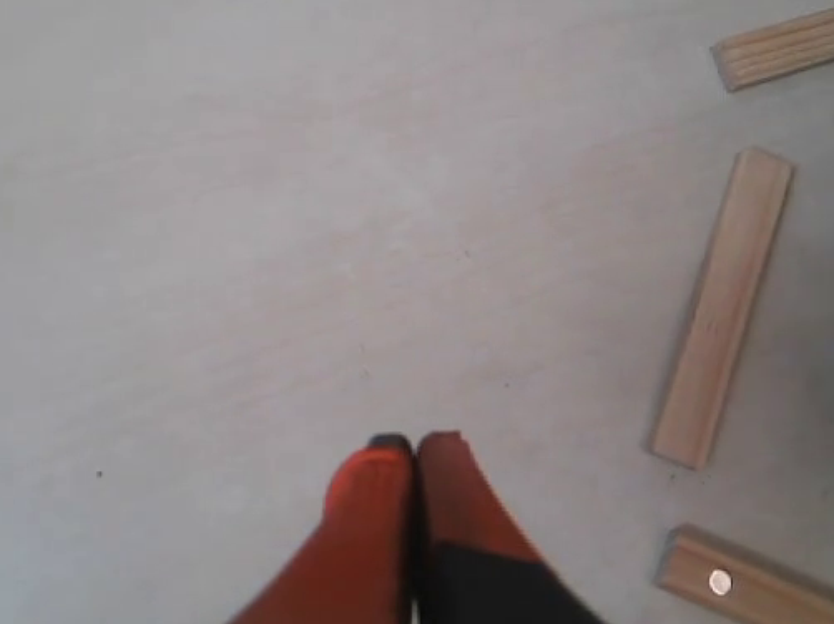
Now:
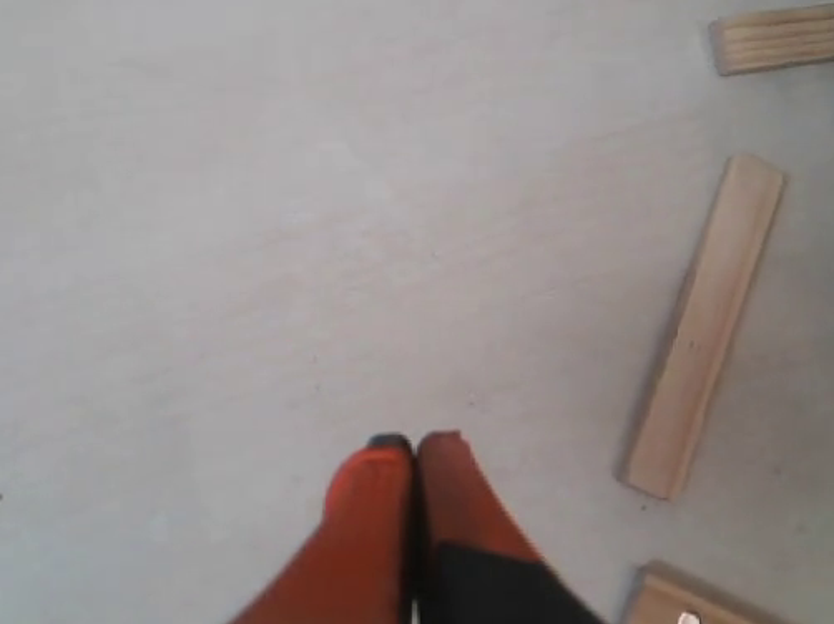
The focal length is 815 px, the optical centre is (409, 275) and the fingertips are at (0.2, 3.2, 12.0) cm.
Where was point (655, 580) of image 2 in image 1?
[686, 541]
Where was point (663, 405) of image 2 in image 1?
[686, 381]
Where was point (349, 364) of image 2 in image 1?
[392, 352]
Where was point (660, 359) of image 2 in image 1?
[681, 339]
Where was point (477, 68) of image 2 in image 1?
[499, 87]
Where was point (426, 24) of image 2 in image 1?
[451, 49]
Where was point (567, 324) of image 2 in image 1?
[592, 310]
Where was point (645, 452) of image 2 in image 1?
[670, 425]
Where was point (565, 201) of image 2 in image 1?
[586, 200]
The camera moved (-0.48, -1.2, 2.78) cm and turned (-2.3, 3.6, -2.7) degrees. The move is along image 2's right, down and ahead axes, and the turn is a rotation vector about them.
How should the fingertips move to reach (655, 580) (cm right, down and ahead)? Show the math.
Same point in image 1: (686, 541)
Lens distortion: small
Corrected for the turn = (686, 541) rotated by (2.3, -3.6, 2.7) degrees = (615, 512)
Parallax in y = 512 - 580 = -68 px
Pixels from centre = 512 - 275 = 237 px
Depth = (focal length * move down - pixels from centre * move ahead) / parallax = (815 * (-1.2) - 237 * 2.78) / (-68) = (-978 - 658.86) / (-68) = -1636.86 / (-68) = 24.1 cm
Right of the camera = (x - centre x) * depth / focal length = (655 - 409) * 24.1 / 815 = 7.3 cm
Down from the camera = (y - centre y) * depth / focal length = (580 - 275) * 24.1 / 815 = 9.0 cm
Offset = (right, down, depth) - fingertips = (7.3, 9.0, 24.1) - (0.2, 3.2, 12.0) = (7.1, 5.8, 12.1) cm
Between the fingers? no
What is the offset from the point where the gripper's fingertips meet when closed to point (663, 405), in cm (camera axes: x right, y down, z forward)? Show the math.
Same point in image 1: (686, 381)
Lens distortion: small
Corrected for the turn = (686, 381) rotated by (2.3, -3.6, 2.7) degrees = (625, 358)
Parallax in y = 358 - 405 = -47 px
Pixels from centre = 358 - 275 = 83 px
Depth = (focal length * move down - pixels from centre * move ahead) / parallax = (815 * (-1.2) - 83 * 2.78) / (-47) = (-978 - 230.74) / (-47) = -1208.74 / (-47) = 25.7 cm
Right of the camera = (x - centre x) * depth / focal length = (663 - 409) * 25.7 / 815 = 8.0 cm
Down from the camera = (y - centre y) * depth / focal length = (405 - 275) * 25.7 / 815 = 4.1 cm
Offset = (right, down, depth) - fingertips = (8.0, 4.1, 25.7) - (0.2, 3.2, 12.0) = (7.8, 0.9, 13.7) cm
Between the fingers? no
